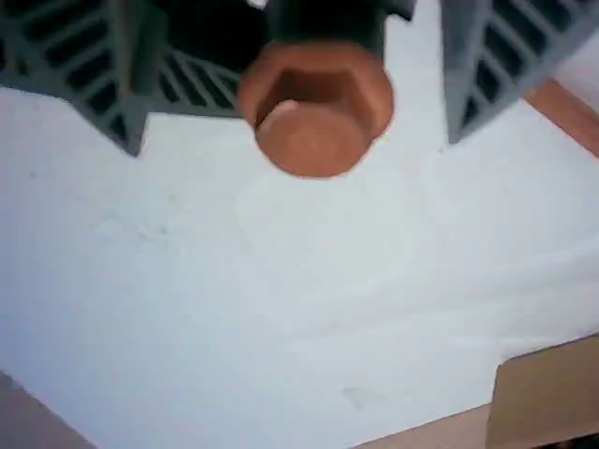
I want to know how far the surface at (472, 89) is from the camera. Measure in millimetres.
95

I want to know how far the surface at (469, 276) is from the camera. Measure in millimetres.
309

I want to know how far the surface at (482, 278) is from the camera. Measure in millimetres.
309

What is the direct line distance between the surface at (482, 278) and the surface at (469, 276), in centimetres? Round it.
1

